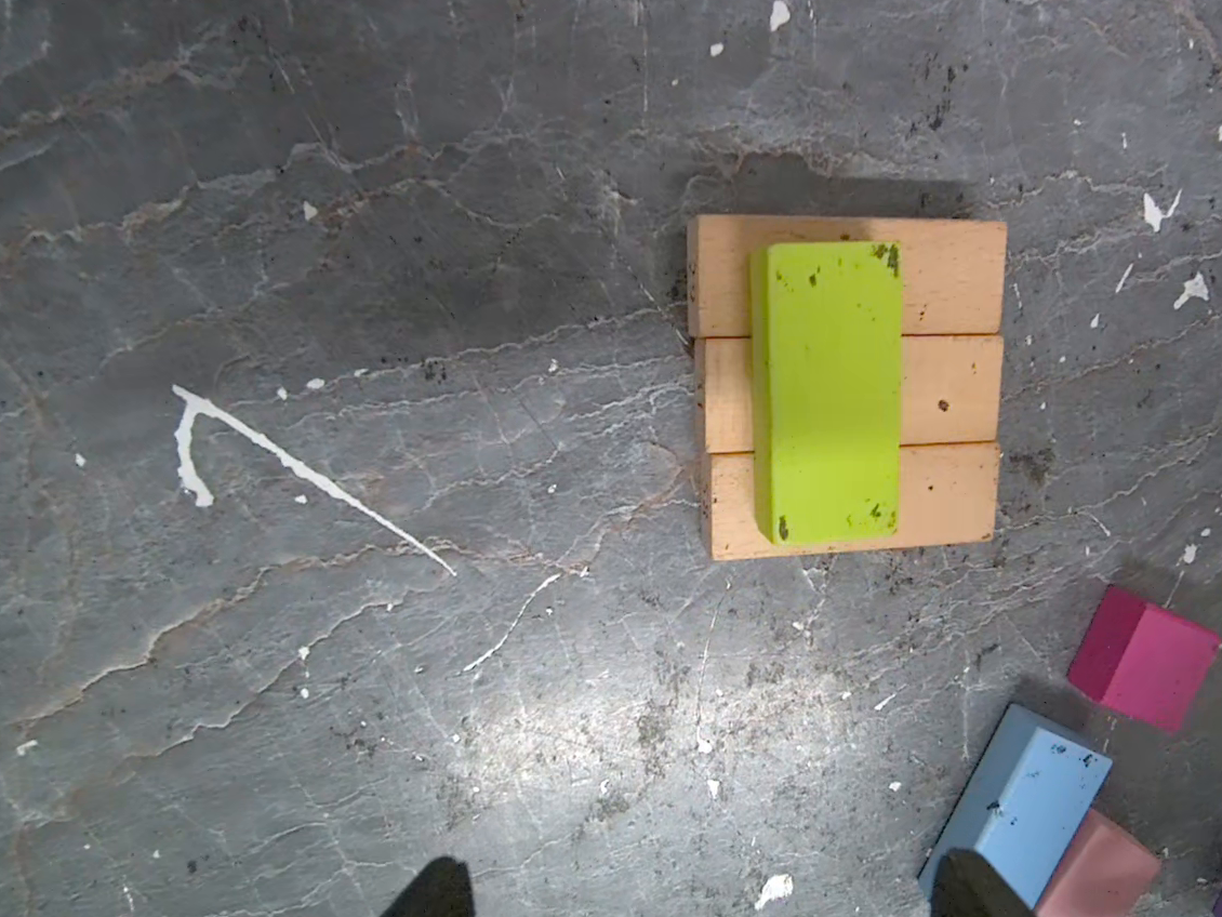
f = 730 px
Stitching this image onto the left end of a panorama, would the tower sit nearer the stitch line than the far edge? yes
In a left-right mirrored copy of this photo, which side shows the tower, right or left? left
